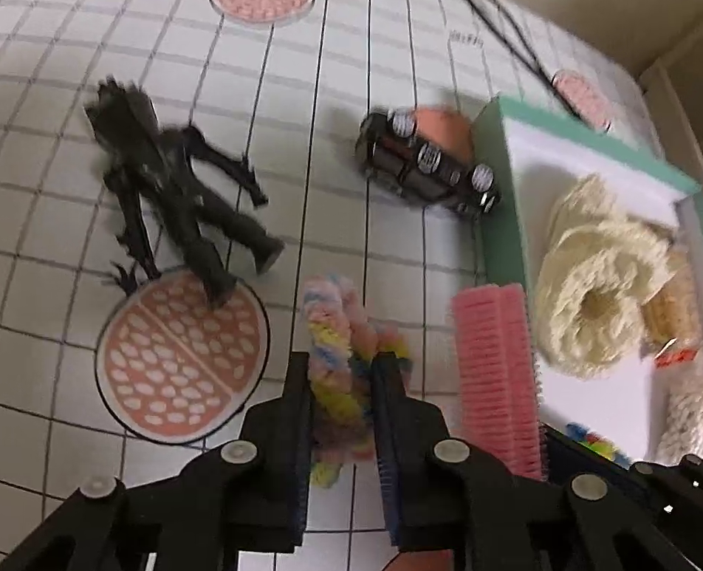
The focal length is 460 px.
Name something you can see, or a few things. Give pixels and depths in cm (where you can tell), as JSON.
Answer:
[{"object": "black toy car", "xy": [428, 164], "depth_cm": 19.2}, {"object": "pastel fuzzy ring", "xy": [332, 334]}]

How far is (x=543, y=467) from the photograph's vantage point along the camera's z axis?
13.6 cm

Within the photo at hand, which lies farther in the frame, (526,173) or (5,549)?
(526,173)

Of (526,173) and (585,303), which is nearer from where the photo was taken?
(585,303)

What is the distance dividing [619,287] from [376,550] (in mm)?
176

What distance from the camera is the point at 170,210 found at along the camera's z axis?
15.5 cm

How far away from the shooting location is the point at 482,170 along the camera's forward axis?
0.196m

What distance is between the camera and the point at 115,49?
18.6 cm

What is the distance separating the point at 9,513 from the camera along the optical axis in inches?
4.59

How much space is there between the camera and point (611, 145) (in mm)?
262

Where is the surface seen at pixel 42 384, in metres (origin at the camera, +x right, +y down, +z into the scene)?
(-0.113, 0.039, 0.137)

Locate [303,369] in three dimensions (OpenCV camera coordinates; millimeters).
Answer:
(-12, 21, 109)

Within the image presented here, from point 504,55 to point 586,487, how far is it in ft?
1.031

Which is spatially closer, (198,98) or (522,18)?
(198,98)

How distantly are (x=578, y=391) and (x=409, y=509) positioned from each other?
182 millimetres

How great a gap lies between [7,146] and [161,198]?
8.8 centimetres

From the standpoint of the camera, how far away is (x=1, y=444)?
12.4 cm

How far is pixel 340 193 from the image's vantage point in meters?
0.206
